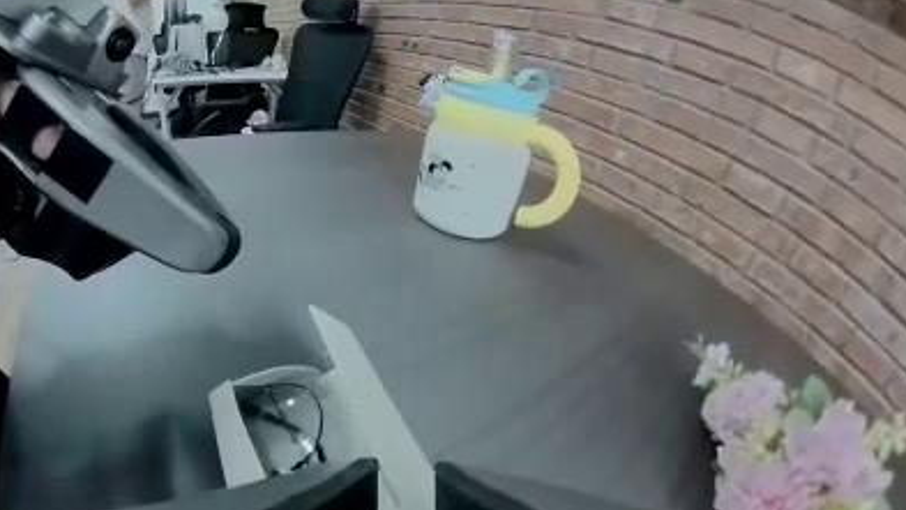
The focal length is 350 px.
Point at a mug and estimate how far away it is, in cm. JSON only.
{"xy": [476, 155], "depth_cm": 32.3}
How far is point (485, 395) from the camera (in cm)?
21.3
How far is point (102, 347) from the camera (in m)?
0.183
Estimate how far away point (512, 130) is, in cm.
31.2
